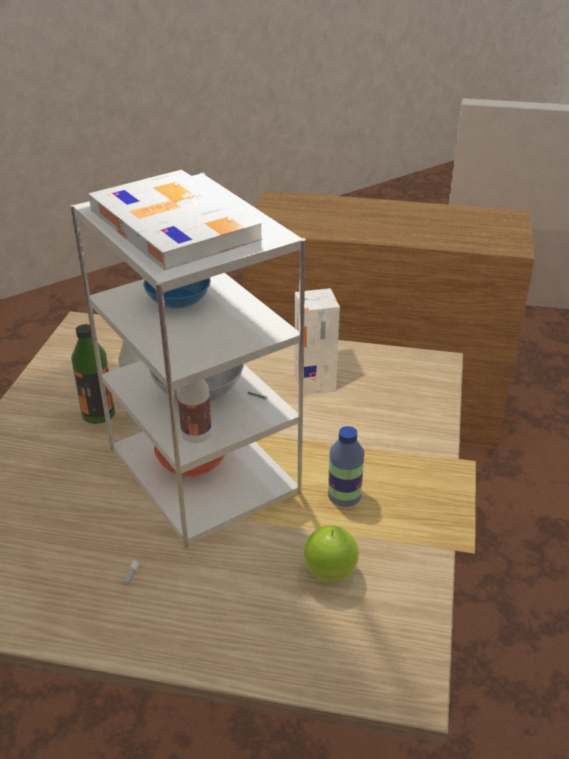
Estimate how far from the lens the bottle near (90, 377) is. In cm, please. Tell me briefly. 149 cm or so.
Is the battery near (130, 572) nearer to the point the photo was taken from than the box near (318, 341)? yep
Depth estimate for the surface at (141, 66), please. In cm, please. Tell me briefly. It's about 352 cm away.
Depth to the surface at (190, 476), please. In cm, please. Tell me briefly. I'd say 139 cm.
How much distance separates the camera from the surface at (407, 148) (cm)? Tell me briefly. Maybe 471 cm.
How far from the camera would you say the surface at (180, 489) is (cm)? Tell me briefly. 123 cm.
